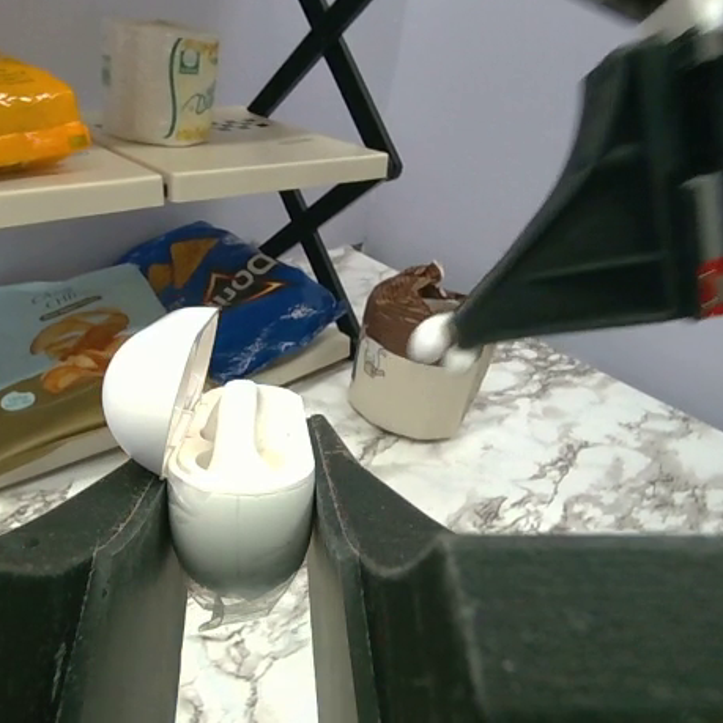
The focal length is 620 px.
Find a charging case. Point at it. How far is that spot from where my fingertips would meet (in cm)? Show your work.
Where the fingertips would meet: at (250, 430), depth ≈ 14.9 cm
Charging case: at (229, 446), depth ≈ 9.8 cm
Forward = object depth − fingertip depth = 9.8 − 14.9 = -5.1 cm
Right of the fingertips ≈ -0.1 cm
Down from the fingertips ≈ -0.4 cm
Straight-line distance = √(forward² + right² + down²) = √((-5.1)² + (-0.1)² + (-0.4)²) = 5.1 cm
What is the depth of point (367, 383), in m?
0.58
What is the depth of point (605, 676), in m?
0.03
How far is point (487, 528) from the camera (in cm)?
49.4
